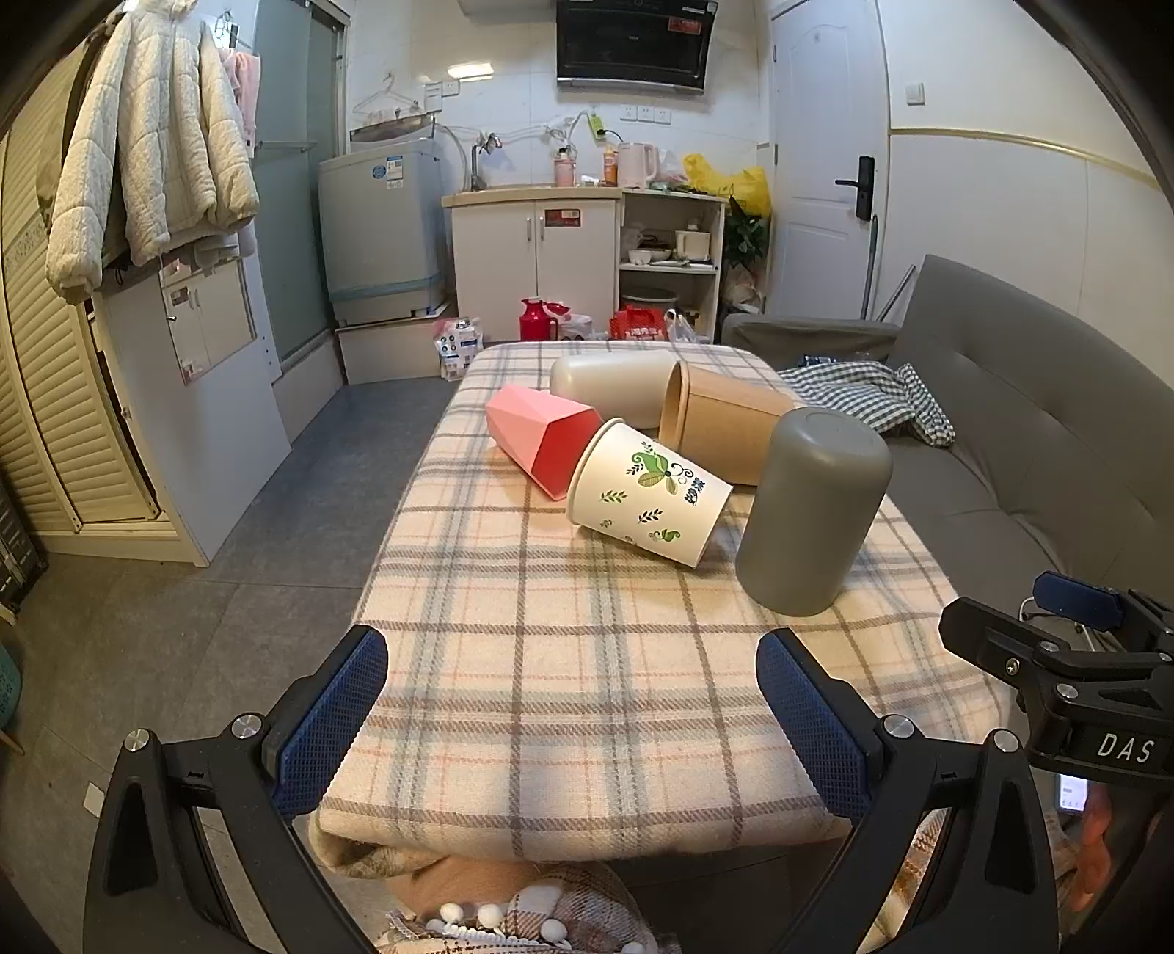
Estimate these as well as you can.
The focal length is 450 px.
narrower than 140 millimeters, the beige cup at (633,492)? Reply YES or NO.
YES
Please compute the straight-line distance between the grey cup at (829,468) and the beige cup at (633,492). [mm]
105 millimeters
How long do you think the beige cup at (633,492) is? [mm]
82 millimeters
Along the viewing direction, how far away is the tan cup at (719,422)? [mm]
285 millimeters
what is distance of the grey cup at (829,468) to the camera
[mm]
183 millimeters
